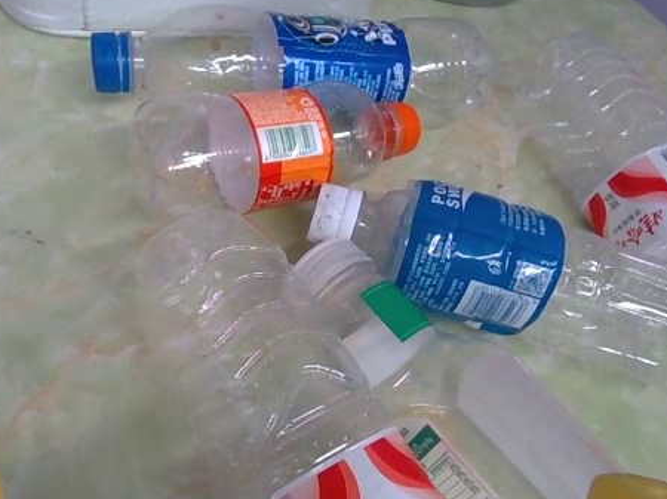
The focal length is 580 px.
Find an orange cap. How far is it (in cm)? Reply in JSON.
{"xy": [402, 122], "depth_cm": 31.9}
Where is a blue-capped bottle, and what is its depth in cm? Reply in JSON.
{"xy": [432, 64], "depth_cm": 34.1}
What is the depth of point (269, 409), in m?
0.193
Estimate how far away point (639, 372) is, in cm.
28.0
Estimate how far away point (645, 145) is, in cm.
32.9
